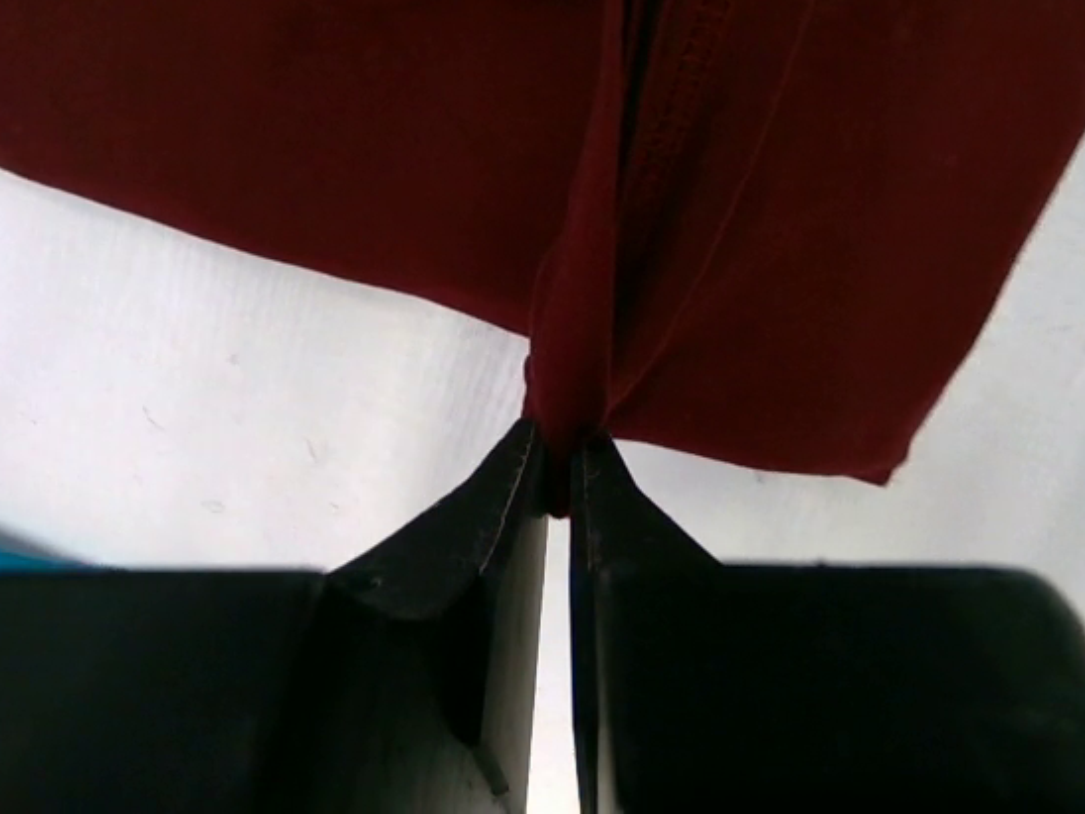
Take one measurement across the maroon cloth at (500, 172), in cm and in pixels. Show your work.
Physical size ~ 31.2 cm
Edge pixels: (20, 172), (1060, 172)
Apparent size = 1060 - 20 = 1040 px
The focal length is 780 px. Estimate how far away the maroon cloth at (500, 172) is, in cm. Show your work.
Distance = focal length * physical size / apparent size = 780 * 31.2 / 1040 = 23.4 cm
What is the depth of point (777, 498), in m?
0.252
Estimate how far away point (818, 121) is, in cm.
21.9
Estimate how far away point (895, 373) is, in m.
0.234
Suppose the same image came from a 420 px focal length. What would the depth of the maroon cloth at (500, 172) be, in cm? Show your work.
Distance = focal length * physical size / apparent size = 420 * 31.2 / 1040 = 12.6 cm
